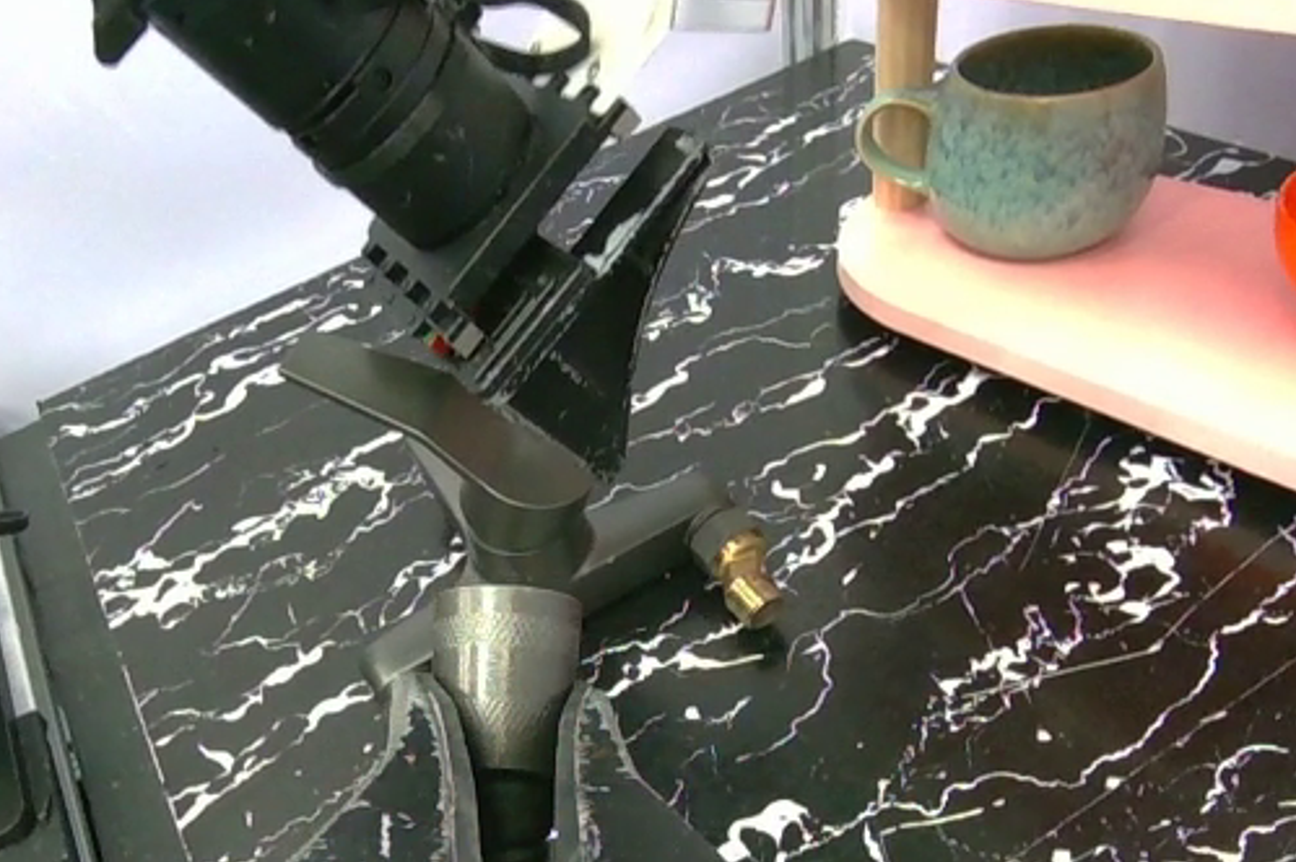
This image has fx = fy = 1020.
The width across the teal mug works out to 143 mm.
